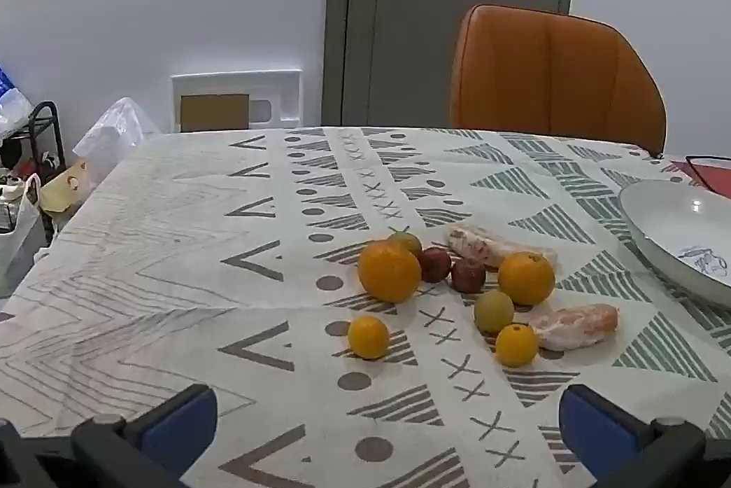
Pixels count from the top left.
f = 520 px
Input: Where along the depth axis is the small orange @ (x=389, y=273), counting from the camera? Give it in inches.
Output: 12.8 in
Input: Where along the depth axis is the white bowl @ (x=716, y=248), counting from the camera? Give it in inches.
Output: 17.3 in
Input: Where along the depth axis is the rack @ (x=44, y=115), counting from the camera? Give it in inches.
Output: 59.1 in
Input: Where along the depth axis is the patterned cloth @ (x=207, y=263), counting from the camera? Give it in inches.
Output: 13.9 in
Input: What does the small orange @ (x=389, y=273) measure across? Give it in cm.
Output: 4.2 cm
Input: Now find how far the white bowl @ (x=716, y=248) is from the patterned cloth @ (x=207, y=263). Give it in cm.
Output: 45.7 cm
